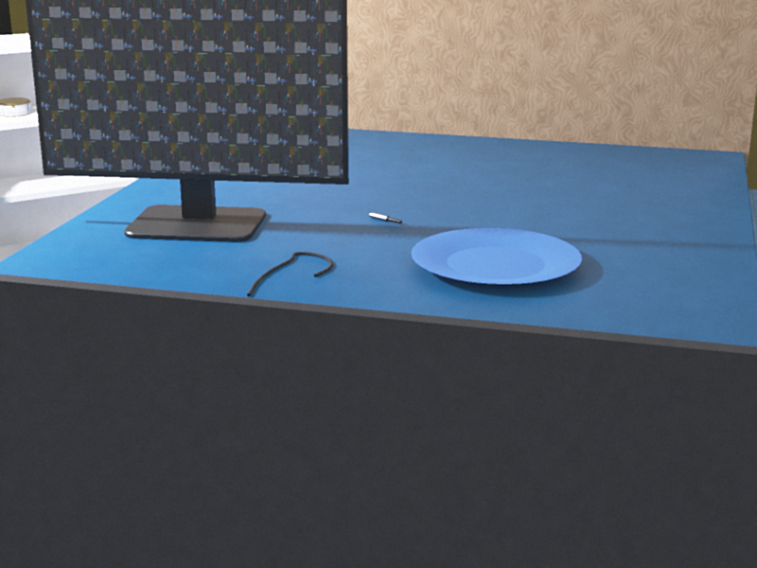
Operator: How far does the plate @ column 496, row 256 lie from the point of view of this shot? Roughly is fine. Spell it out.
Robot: one hundred eighty-nine centimetres
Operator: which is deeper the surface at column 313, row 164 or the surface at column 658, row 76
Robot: the surface at column 658, row 76
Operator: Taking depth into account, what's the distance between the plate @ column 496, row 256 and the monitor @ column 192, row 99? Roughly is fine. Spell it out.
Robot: fifty-seven centimetres
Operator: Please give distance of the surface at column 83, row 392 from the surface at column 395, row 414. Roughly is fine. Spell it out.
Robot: thirty-seven centimetres
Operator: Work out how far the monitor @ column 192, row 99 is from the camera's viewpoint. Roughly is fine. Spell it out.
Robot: one hundred ninety-seven centimetres
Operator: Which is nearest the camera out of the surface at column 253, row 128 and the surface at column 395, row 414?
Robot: the surface at column 395, row 414
